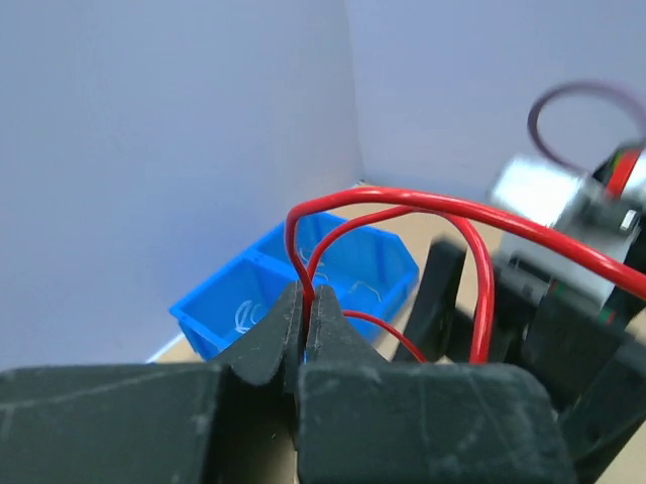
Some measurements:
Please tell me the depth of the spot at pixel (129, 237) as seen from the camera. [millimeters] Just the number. 561
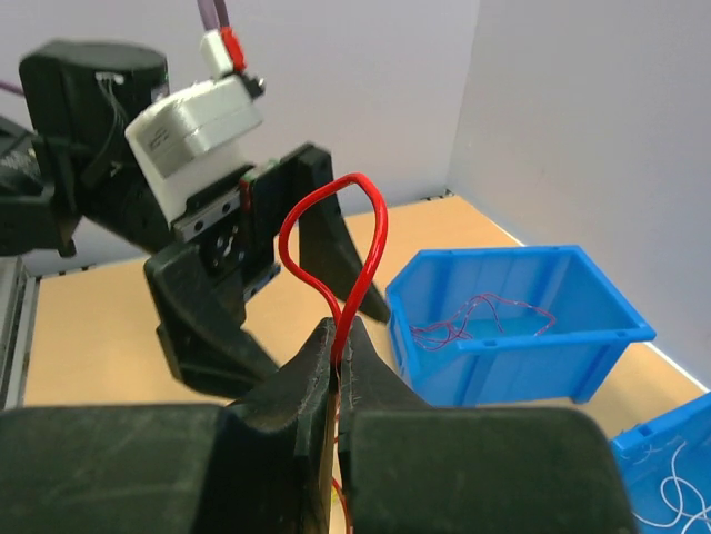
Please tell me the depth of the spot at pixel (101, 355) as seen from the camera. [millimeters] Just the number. 502
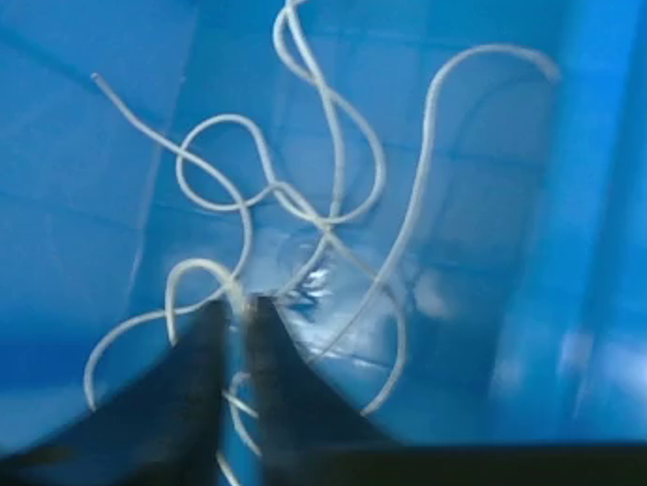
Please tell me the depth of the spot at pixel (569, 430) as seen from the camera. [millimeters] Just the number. 116
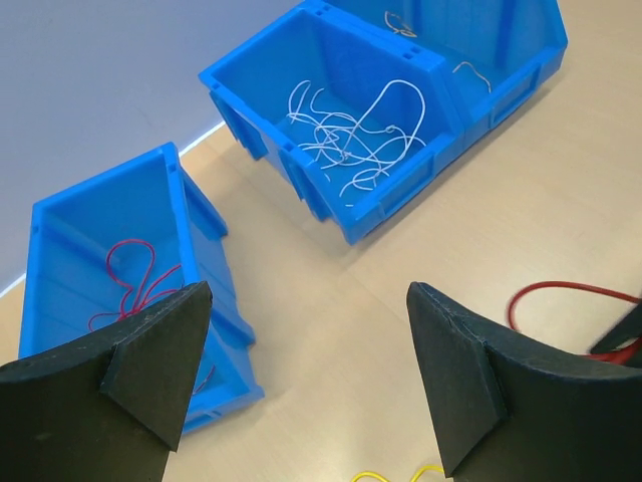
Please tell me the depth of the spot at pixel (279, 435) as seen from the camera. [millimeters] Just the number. 328
